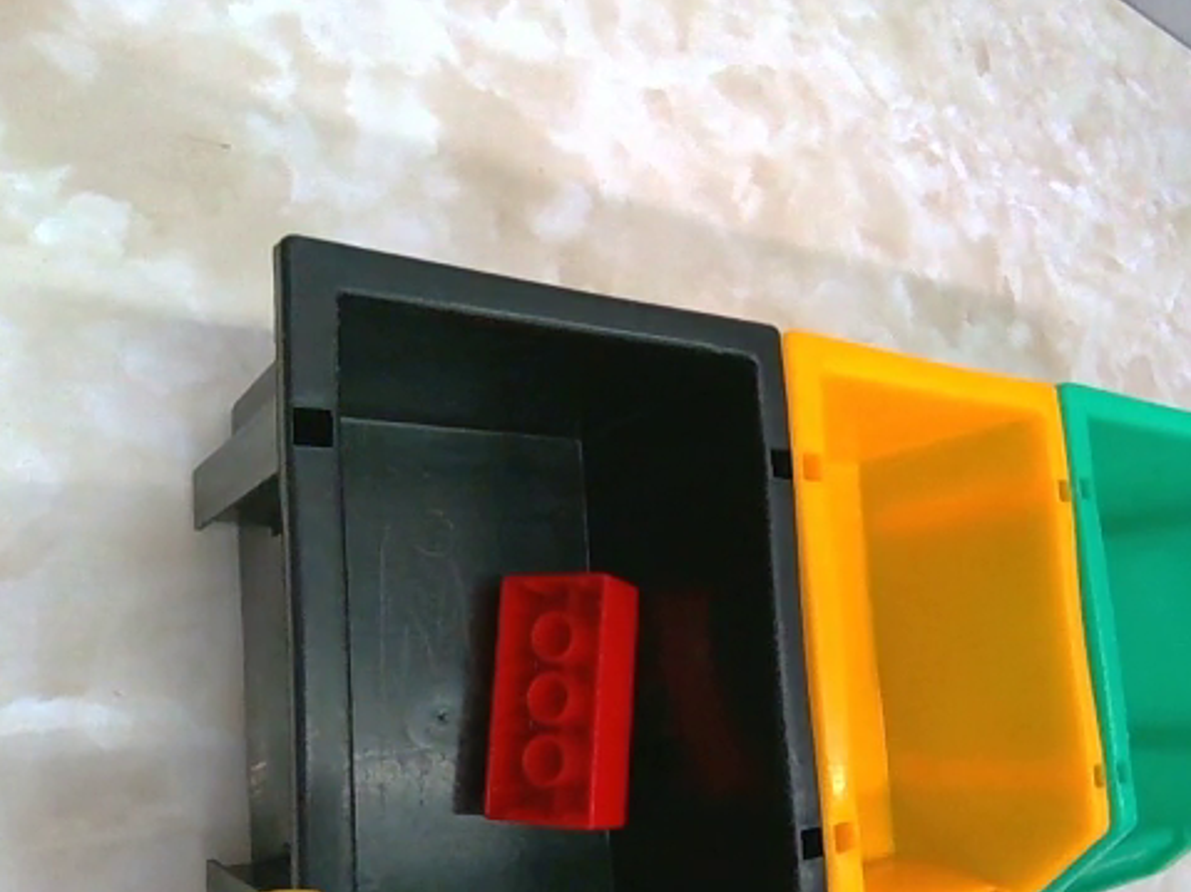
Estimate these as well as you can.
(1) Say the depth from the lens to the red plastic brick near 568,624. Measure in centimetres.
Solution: 25.3 centimetres
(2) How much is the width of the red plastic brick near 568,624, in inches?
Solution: 1.4 inches
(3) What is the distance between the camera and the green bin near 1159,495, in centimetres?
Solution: 38.2 centimetres
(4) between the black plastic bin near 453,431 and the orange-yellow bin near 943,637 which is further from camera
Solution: the orange-yellow bin
